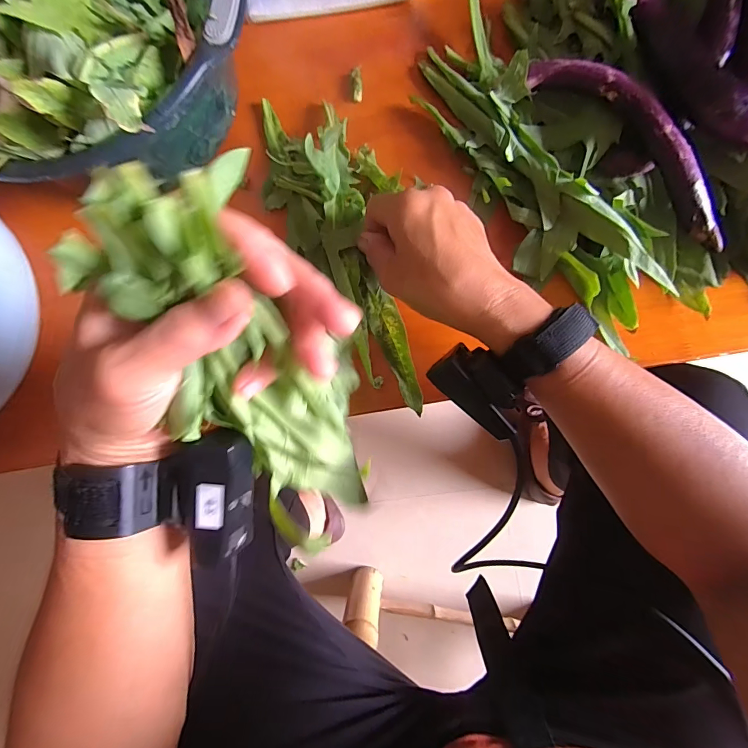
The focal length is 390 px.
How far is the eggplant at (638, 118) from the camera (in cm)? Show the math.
Edges: (529, 65), (723, 245)
Actual size ≈ 20.4 cm
Apparent size = sqrt((723 - 529)^2 + (245 - 65)^2) = 265 px
Depth = focal length * actual size / apparent size = 390 * 20.4 / 265 = 30.0 cm
